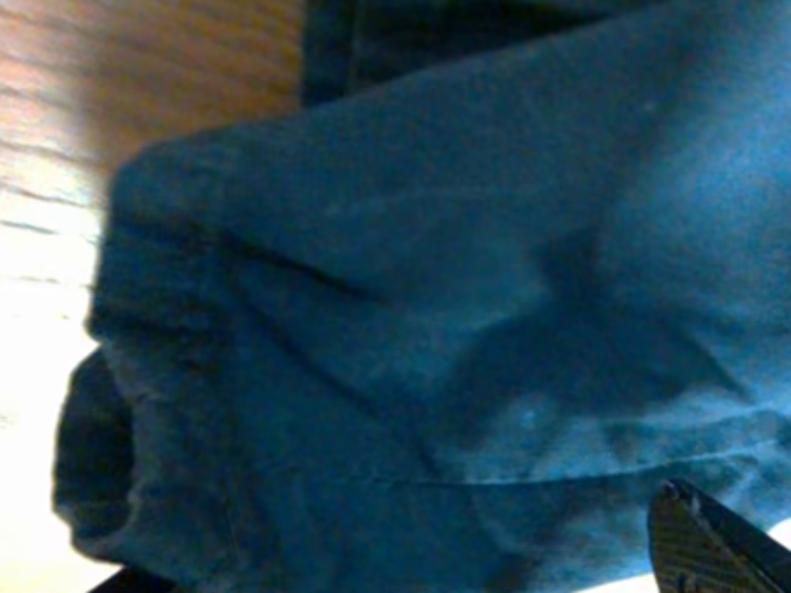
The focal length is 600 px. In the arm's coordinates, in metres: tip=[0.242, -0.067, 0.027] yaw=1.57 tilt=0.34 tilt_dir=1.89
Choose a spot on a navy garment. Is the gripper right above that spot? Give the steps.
Navy garment: at (626, 246)
Where the gripper would land: (407, 403)
Error right in the picture ≈ 0.047 m
Error up in the picture ≈ 0.032 m
Picture right, in the arm's axes = (cos(yaw), sin(yaw)) = (cos(1.57), sin(1.57)) = (0.001, 1.000)
Picture up, in the arm's axes = (-sin(yaw), cos(yaw)) = (-1.000, 0.001)
Move = error right × picture right + error up × picture up = 0.047 × (0.001, 1.000) + 0.032 × (-1.000, 0.001) = (-0.032, 0.047) m
Goal = tip + move = (0.242, -0.067) + (-0.032, 0.047) = (0.210, -0.020) m
Distance to move = √((-0.032)² + 0.047²) = 0.057 m
Lined up (within 0.02 m)? 0.057 ≥ 0.02, so no
